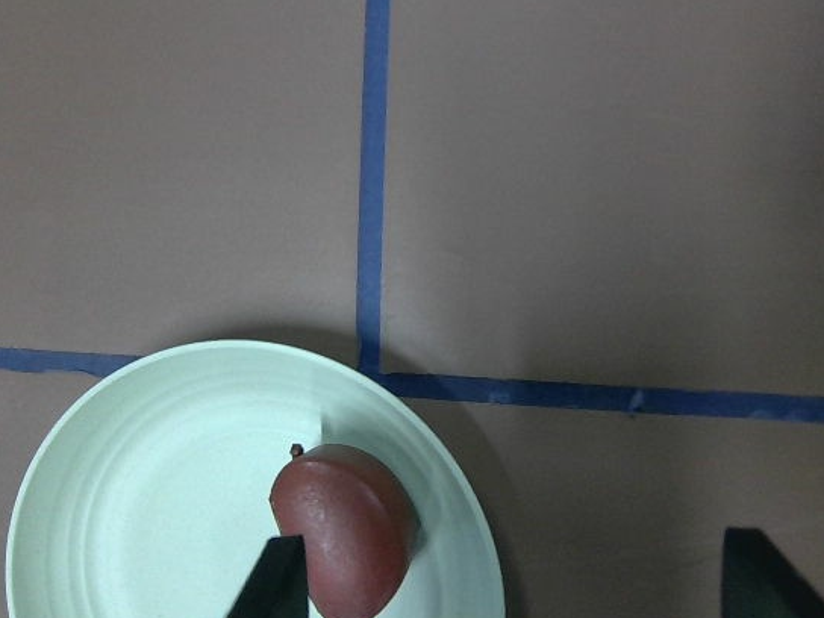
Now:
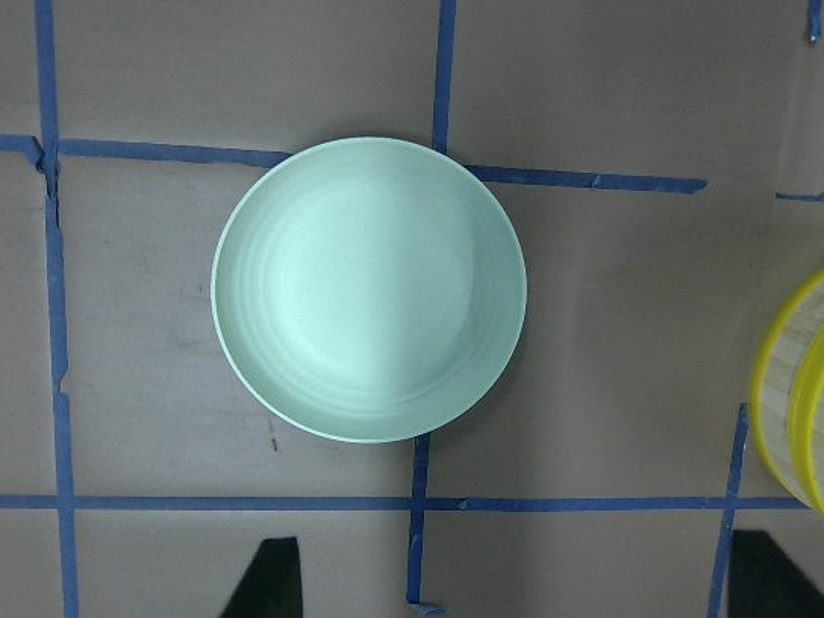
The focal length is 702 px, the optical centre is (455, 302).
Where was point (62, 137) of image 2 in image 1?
out of view
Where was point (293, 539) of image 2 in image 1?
on the gripper
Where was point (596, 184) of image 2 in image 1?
[637, 405]
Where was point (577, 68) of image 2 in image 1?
[593, 213]
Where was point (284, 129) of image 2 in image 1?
[139, 322]
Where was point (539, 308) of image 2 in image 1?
out of view
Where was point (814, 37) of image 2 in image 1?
out of view
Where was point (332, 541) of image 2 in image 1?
out of view
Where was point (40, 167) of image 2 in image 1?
out of view
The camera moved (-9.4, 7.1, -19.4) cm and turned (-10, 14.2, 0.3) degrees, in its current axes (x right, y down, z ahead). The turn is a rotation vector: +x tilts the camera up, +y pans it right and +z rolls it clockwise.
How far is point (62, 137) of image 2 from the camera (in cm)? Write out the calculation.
Same point in image 1: out of view, so can't triangulate
Estimated depth ~ 43.4 cm
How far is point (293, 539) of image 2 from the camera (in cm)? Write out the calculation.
Same point in image 1: it moves with the camera, so can't triangulate
Estimated depth ~ 14.4 cm
